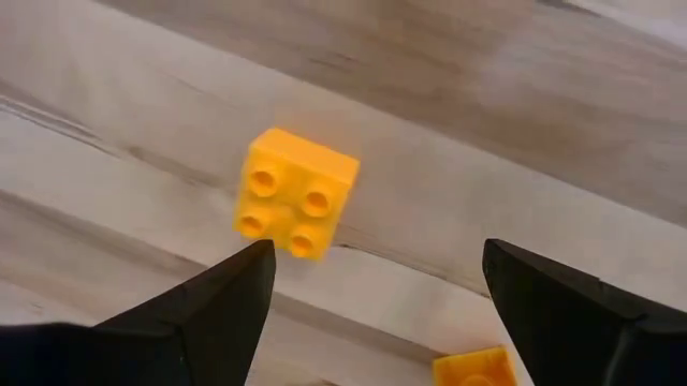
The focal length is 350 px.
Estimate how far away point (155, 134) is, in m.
0.122
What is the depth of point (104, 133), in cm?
12.5
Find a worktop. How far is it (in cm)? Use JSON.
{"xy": [515, 140], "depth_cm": 10.6}
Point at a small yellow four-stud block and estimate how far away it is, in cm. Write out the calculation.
Location: (292, 193)
Endpoints: (241, 174), (340, 213)
Size in the image = √((340 − 241)² + (213 − 174)²) = 106 px
Physical size ≈ 3.0 cm
Depth = focal length × physical size / size in the image = 350 × 3.0 / 106 = 9.9 cm
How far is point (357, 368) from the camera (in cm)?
16.4
